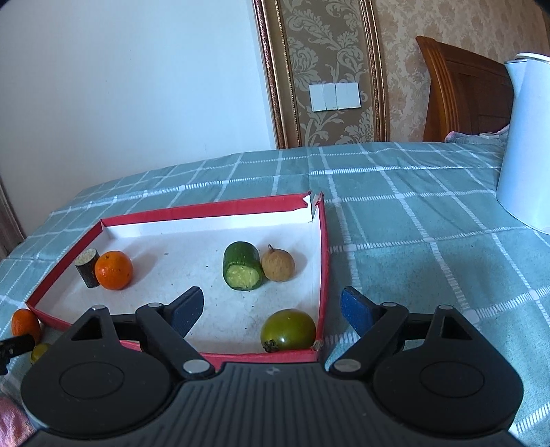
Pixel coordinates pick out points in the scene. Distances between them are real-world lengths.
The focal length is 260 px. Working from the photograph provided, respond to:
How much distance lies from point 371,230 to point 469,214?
5.71 inches

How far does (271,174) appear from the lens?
0.45 meters

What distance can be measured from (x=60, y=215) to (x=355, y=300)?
70.4cm

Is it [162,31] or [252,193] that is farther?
[162,31]

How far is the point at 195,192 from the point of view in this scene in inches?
17.20

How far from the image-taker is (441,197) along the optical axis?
301 mm

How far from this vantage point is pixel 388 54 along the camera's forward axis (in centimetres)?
71.5

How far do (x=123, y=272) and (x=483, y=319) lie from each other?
1.087 feet

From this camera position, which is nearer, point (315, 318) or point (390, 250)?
point (315, 318)

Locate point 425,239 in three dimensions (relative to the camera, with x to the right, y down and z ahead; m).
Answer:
(0.161, 0.010, 0.237)

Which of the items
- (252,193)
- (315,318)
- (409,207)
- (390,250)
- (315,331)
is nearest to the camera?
(315,331)

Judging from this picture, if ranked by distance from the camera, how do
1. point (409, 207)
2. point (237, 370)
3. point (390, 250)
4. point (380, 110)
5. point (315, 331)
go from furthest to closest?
point (380, 110) > point (409, 207) > point (390, 250) > point (315, 331) > point (237, 370)

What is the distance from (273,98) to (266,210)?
54.6 cm

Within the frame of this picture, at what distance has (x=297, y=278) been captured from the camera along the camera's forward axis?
0.22 m

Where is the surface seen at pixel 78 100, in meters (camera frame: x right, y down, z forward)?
(-0.695, -0.461, 0.636)

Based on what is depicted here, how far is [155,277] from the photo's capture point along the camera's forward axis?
24.9cm

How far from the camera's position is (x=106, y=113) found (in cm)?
68.9

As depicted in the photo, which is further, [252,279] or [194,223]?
[194,223]

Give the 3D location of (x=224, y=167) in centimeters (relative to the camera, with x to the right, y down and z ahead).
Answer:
(-10.0, -13.0, 52.0)

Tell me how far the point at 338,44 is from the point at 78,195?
933 millimetres

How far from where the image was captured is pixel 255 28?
596 mm

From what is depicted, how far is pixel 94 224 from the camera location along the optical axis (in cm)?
40.9

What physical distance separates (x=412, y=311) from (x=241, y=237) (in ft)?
0.63
